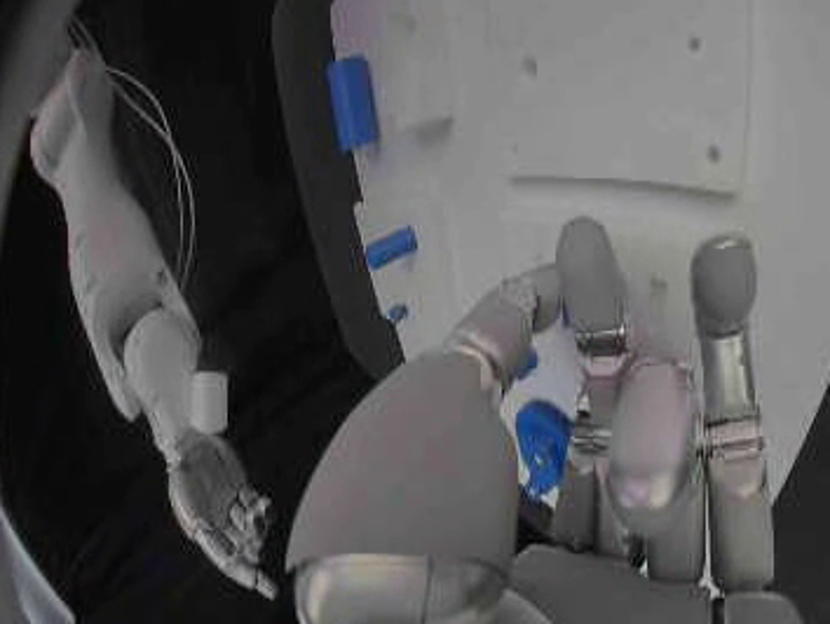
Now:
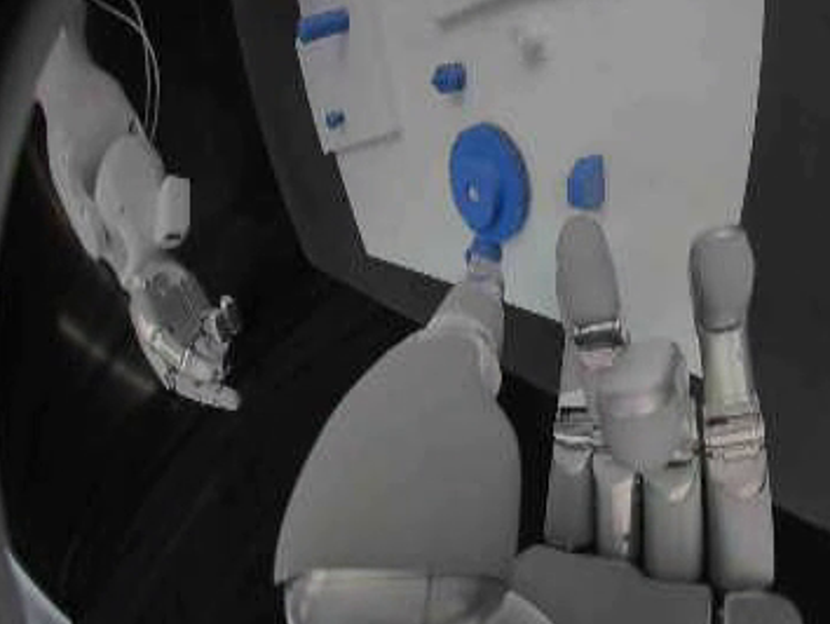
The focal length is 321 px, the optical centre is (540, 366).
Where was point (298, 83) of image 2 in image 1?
[352, 223]
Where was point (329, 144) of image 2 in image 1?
[388, 313]
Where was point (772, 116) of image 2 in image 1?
[794, 490]
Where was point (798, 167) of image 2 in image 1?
[805, 521]
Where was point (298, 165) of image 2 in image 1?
[348, 284]
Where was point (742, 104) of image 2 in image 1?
[771, 484]
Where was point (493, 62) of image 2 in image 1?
[567, 367]
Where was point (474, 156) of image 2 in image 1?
[544, 438]
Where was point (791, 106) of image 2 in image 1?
[810, 487]
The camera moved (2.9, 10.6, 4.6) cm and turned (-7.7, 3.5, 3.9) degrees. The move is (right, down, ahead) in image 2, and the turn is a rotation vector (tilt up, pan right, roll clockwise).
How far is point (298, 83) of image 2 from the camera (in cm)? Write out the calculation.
Same point in image 1: (352, 223)
Lens distortion: too large to triangulate
Depth by eye ≈ 26.4 cm
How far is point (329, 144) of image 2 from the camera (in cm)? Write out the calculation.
Same point in image 1: (388, 313)
Lens distortion: too large to triangulate
Depth by eye ≈ 25.6 cm
